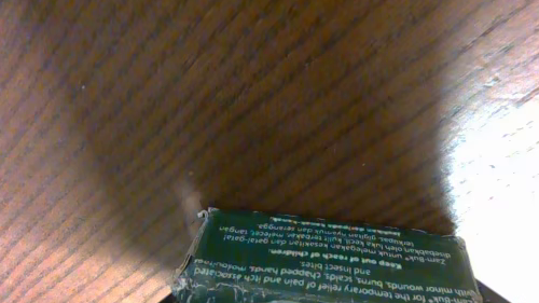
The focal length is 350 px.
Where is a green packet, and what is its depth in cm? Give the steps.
Pixel: (311, 293)
Opposite edges: (173, 290), (478, 290)
Span in the image = 478 - 173 = 305 px
Real span ~ 6.0 cm
Distance = focal length * real span / span in the image = 350 * 6.0 / 305 = 6.9 cm
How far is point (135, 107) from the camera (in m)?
0.074
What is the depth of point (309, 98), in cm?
7.2
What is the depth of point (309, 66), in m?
0.069
